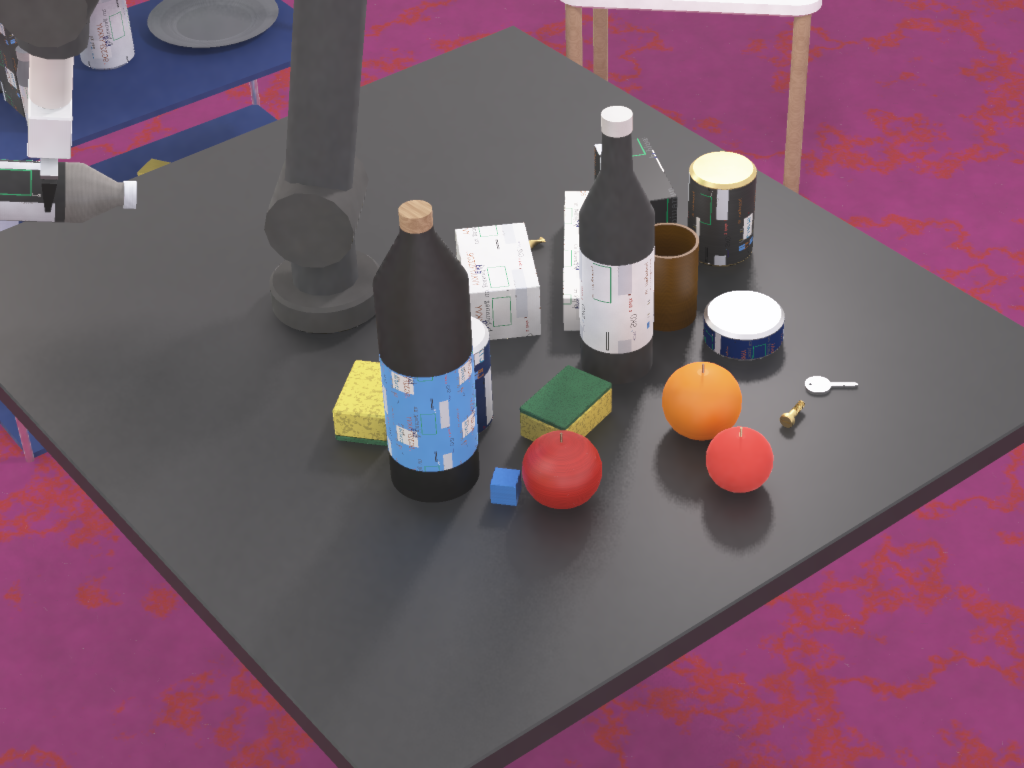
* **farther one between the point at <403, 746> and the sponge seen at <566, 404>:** sponge seen at <566, 404>
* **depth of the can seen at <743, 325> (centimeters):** 202
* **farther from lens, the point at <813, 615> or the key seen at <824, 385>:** point at <813, 615>
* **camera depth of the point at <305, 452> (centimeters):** 194
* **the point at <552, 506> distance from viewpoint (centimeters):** 184
